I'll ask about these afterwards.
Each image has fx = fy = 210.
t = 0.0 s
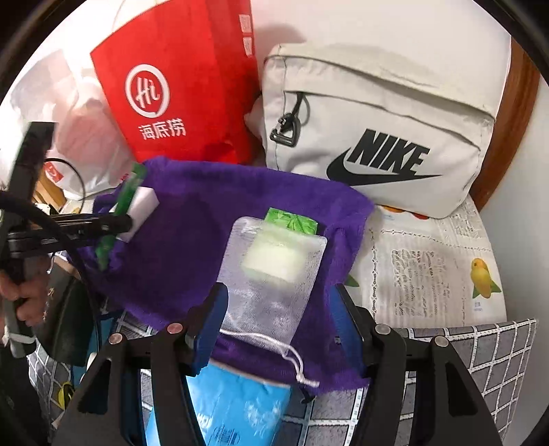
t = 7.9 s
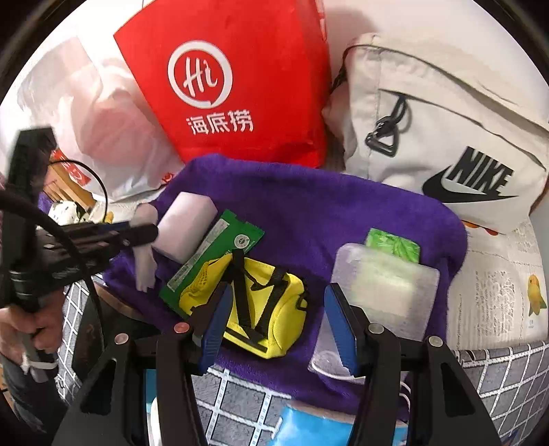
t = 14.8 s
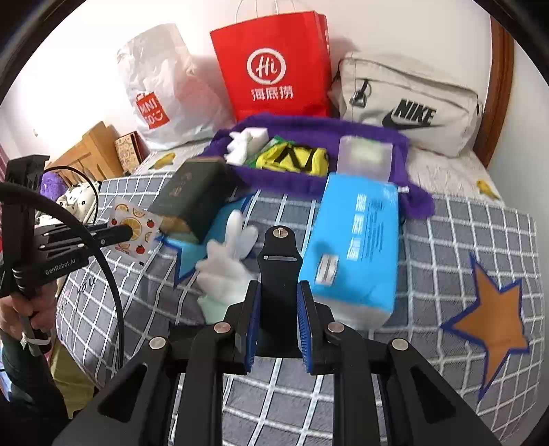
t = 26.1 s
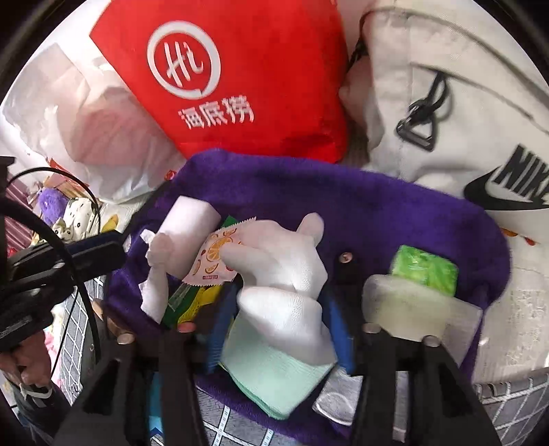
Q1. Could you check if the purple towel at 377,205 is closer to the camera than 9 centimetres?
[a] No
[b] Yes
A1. a

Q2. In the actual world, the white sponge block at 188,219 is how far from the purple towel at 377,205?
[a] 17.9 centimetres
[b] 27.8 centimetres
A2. a

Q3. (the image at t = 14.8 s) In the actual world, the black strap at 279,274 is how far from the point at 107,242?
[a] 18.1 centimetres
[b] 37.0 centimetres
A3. a

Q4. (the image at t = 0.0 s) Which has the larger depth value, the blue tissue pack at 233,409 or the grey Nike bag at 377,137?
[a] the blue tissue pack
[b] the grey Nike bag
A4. b

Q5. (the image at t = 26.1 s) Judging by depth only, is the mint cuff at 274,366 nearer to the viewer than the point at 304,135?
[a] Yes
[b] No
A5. a

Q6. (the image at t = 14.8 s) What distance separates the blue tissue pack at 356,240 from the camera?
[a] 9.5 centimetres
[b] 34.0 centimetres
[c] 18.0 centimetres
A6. c

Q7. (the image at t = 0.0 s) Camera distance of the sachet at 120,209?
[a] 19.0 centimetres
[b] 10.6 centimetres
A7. a

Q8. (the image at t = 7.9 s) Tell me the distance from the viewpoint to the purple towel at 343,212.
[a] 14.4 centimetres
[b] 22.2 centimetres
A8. b

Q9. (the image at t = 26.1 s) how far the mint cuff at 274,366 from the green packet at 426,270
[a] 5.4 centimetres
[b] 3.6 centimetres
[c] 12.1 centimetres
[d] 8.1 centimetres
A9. c

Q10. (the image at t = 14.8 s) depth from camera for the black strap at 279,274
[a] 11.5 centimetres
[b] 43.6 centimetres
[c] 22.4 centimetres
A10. a

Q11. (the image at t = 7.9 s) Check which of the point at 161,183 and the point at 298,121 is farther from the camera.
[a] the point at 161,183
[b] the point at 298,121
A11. a

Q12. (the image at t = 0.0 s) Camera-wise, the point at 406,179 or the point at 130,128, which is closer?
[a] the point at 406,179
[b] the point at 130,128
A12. a

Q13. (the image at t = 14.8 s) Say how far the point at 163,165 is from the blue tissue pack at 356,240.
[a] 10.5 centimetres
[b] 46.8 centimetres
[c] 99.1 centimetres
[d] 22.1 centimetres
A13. b

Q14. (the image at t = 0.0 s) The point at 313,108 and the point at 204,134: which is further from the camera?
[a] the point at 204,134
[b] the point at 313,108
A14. a

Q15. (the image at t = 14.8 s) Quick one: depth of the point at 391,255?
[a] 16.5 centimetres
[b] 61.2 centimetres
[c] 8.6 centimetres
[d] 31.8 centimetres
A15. a

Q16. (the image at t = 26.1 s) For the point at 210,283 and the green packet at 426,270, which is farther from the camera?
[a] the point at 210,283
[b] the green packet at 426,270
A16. a

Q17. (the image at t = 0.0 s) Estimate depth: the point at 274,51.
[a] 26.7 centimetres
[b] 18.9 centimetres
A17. b

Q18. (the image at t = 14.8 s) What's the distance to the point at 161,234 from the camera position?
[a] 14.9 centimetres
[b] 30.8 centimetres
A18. b

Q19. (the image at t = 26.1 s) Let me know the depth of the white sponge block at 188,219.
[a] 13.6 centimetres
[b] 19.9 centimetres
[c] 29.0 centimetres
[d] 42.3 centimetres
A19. b

